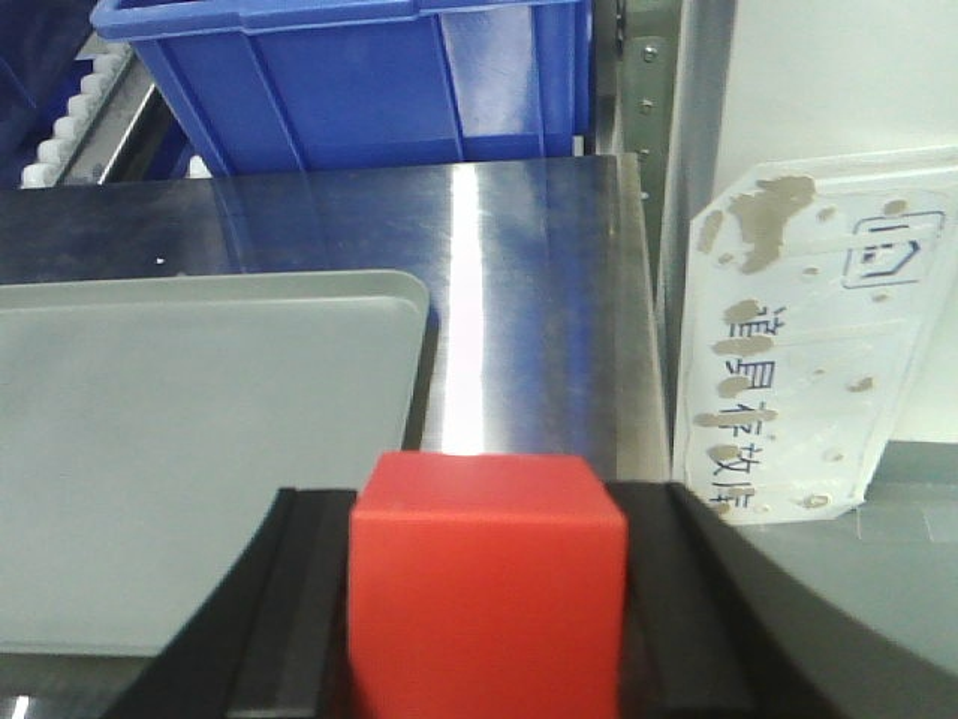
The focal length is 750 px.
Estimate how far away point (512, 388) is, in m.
0.405
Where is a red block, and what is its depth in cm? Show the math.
Pixel: (487, 560)
Edge pixels: (349, 585), (623, 585)
Size in the image = 623 − 349 = 274 px
True size ≈ 3.2 cm
Depth = focal length × true size / size in the image = 750 × 3.2 / 274 = 8.8 cm
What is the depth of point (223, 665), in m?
0.075
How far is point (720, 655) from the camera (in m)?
0.078
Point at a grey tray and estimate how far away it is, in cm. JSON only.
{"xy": [165, 400], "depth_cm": 42.5}
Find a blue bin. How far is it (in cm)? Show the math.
Pixel: (274, 86)
Edge pixels: (160, 87), (589, 87)
Size in the image = 589 − 160 = 429 px
True size ≈ 31.2 cm
Depth = focal length × true size / size in the image = 750 × 31.2 / 429 = 54.5 cm
